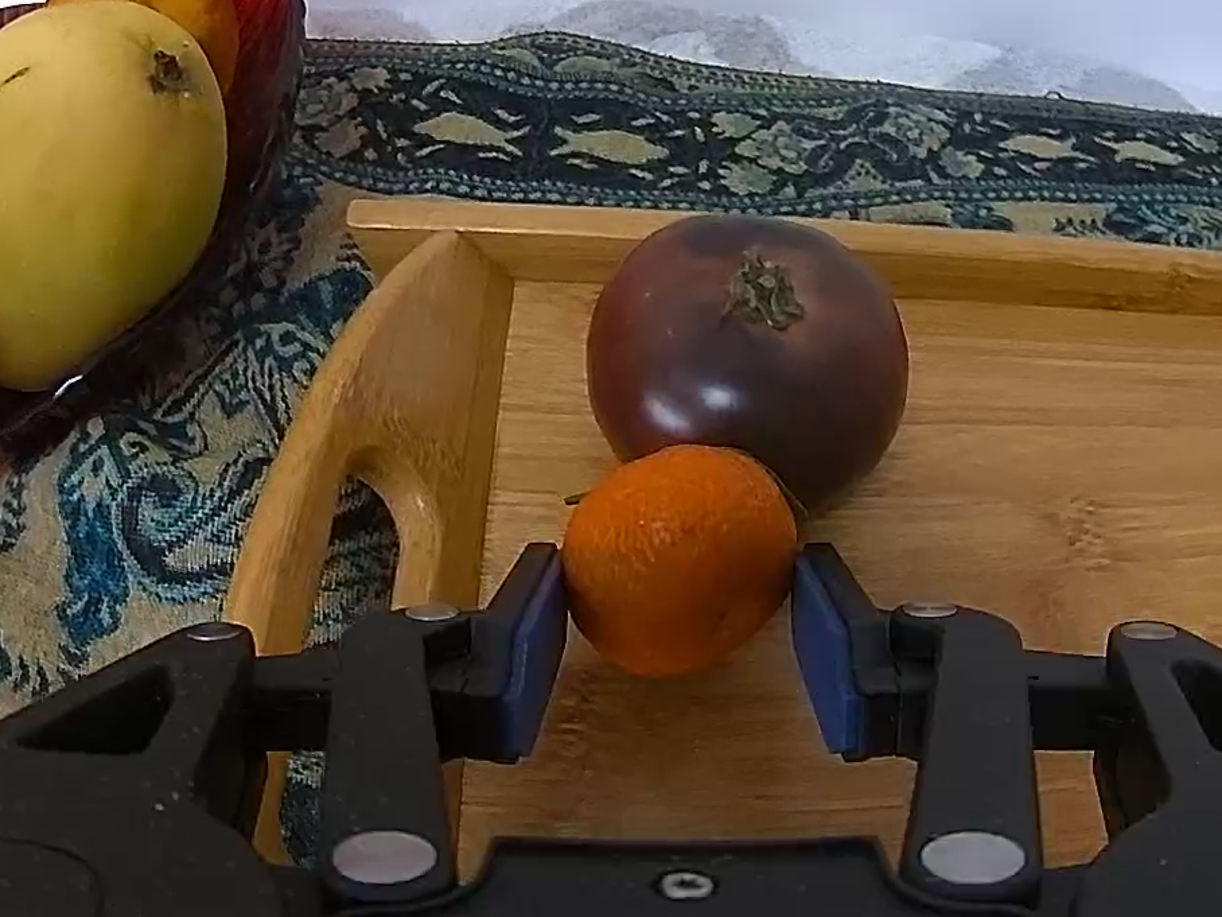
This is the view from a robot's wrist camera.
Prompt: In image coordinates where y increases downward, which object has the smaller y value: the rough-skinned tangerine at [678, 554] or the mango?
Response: The mango.

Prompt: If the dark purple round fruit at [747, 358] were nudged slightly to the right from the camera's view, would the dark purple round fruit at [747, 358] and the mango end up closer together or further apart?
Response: Further apart.

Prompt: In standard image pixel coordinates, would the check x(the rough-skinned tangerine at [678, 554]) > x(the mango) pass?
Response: Yes.

